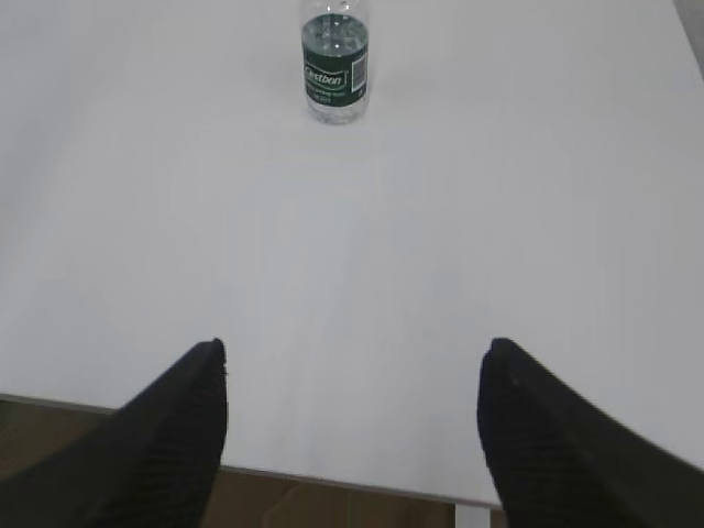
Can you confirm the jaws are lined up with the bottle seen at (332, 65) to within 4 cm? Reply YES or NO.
YES
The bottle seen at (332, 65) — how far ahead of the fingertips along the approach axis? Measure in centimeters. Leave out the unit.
37.1
